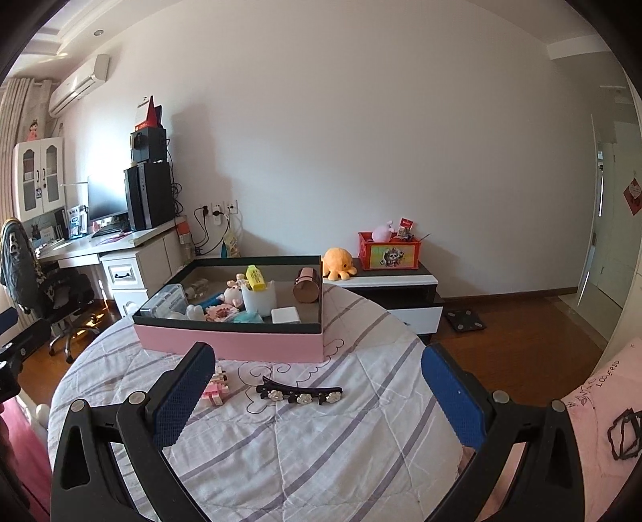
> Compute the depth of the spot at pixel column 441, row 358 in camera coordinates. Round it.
Approximately 9 centimeters
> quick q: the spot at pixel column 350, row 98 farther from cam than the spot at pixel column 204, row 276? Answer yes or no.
Yes
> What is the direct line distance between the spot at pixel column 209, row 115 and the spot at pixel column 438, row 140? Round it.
Approximately 141 centimeters
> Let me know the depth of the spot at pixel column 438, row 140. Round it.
Approximately 123 centimeters
